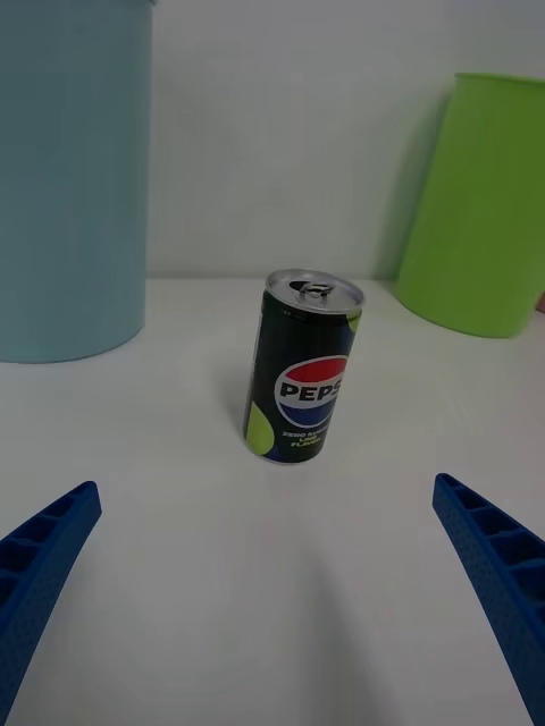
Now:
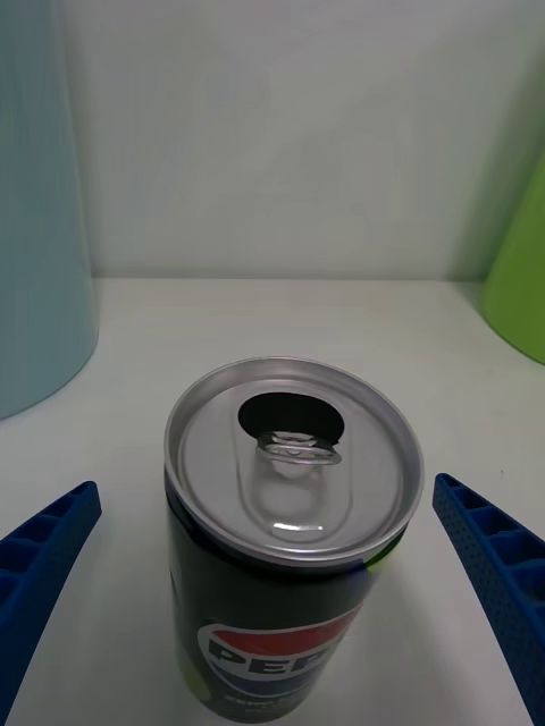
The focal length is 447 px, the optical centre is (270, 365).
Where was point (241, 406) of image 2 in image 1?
[288, 283]
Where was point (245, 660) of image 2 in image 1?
[298, 390]
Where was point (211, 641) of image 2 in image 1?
[283, 383]
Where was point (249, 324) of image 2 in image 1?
[243, 307]
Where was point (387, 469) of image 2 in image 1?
[349, 298]
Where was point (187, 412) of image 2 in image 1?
[268, 283]
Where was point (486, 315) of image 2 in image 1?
[400, 298]
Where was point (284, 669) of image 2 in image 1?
[314, 397]
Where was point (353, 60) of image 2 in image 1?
[301, 136]
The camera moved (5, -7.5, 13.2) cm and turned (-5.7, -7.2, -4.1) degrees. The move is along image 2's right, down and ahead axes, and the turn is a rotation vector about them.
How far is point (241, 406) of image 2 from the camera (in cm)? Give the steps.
Same point in image 1: (288, 283)
Lens distortion: small
Without the rotation = (288, 283) rotated by (5.7, 7.2, 4.1) degrees = (354, 238)
Disparity in y = 238 - 406 = -168 px
Pixels from centre = 238 - 365 = -127 px
Depth = (focal length * move down - pixels from centre * move ahead) / disparity = (447 * (-7.5) - (-127) * 13.2) / (-168) = (-3352.5 - (-1676.4)) / (-168) = -1676.1 / (-168) = 10.0 cm
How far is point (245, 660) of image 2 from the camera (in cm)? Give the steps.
Same point in image 1: (298, 390)
Lens distortion: small
Without the rotation = (298, 390) rotated by (5.7, 7.2, 4.1) degrees = (355, 350)
Disparity in y = 350 - 660 = -310 px
Pixels from centre = 350 - 365 = -15 px
Depth = (focal length * move down - pixels from centre * move ahead) / disparity = (447 * (-7.5) - (-15) * 13.2) / (-310) = (-3352.5 - (-198)) / (-310) = -3154.5 / (-310) = 10.2 cm
